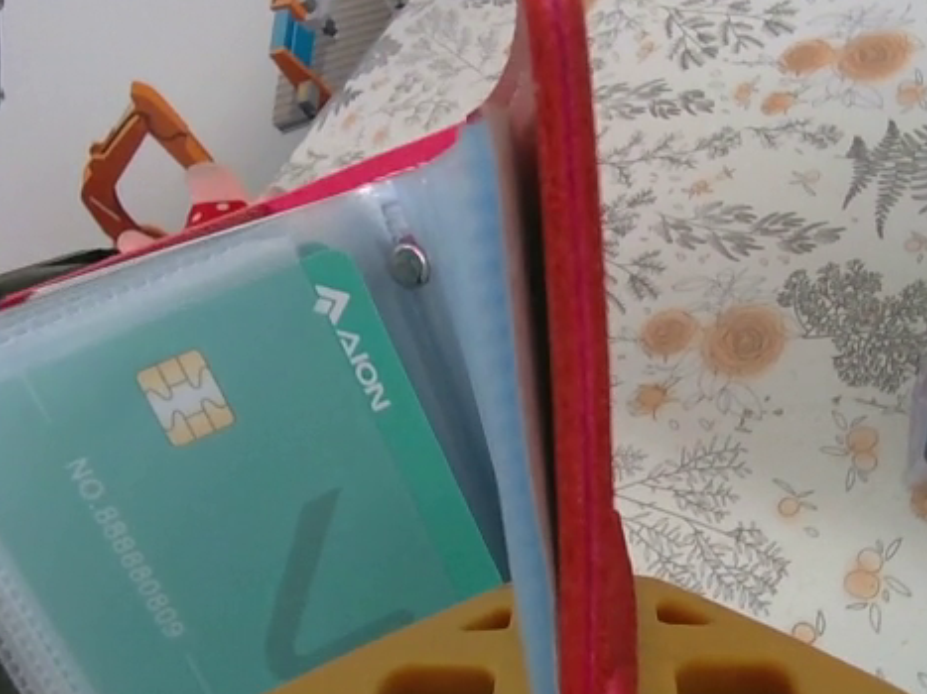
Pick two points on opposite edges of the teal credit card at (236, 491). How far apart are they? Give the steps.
Actual size ≈ 5.5 cm
Endpoints: (44, 610), (407, 386)
Size in the image = sqrt((407 - 44)^2 + (610 - 386)^2) = 427 px
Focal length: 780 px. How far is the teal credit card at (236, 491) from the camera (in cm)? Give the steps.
Depth = focal length * actual size / size in the image = 780 * 5.5 / 427 = 10.0 cm
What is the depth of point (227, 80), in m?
0.729
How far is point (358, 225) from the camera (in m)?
0.108
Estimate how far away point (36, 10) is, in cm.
60.3
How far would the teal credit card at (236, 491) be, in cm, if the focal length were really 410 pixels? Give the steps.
Depth = focal length * actual size / size in the image = 410 * 5.5 / 427 = 5.3 cm
